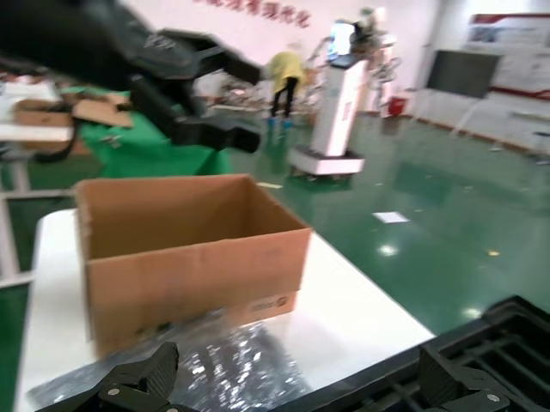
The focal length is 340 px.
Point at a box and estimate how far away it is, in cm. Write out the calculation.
Pixel: (178, 248)
Edge pixels: (85, 268), (308, 242)
Apparent size = √((308 − 85)² + (268 − 242)²) = 225 px
Physical size ≈ 30.3 cm
Distance = focal length × physical size ÷ apparent size = 340 × 30.3 ÷ 225 = 45.8 cm
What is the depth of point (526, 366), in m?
0.392
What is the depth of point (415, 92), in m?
8.155
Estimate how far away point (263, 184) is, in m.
3.173
